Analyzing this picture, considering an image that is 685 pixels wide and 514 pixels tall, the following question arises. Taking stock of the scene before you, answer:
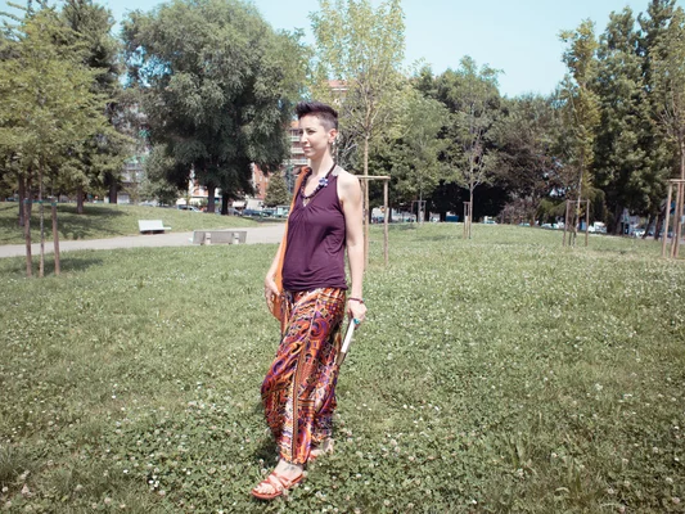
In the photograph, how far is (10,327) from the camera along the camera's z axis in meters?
7.98

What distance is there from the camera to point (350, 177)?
367cm

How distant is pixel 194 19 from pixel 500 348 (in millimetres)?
41319

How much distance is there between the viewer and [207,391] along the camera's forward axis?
17.7 ft

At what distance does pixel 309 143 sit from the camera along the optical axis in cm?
375

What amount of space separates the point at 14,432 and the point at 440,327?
17.4ft

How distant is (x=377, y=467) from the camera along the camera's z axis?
392cm

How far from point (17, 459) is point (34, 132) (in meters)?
10.4

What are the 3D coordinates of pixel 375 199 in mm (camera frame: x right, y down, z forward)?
(3747, -6405, 55078)

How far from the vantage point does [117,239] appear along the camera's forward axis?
84.0 ft

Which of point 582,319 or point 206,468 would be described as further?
point 582,319

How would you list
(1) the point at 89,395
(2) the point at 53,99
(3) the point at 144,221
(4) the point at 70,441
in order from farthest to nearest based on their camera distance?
(3) the point at 144,221
(2) the point at 53,99
(1) the point at 89,395
(4) the point at 70,441

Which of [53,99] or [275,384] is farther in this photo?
[53,99]

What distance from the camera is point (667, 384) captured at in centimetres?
506

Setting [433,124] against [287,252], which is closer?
[287,252]

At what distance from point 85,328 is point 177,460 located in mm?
4872

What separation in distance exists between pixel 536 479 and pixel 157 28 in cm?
4396

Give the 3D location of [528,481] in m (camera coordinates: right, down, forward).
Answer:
(1.40, 1.68, 3.68)

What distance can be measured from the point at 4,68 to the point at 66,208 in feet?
79.4

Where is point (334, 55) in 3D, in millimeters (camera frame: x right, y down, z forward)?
(-229, -6028, 14751)

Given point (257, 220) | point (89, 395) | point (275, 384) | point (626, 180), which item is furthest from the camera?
point (257, 220)

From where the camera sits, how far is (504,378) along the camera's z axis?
5466mm

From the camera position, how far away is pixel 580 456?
155 inches
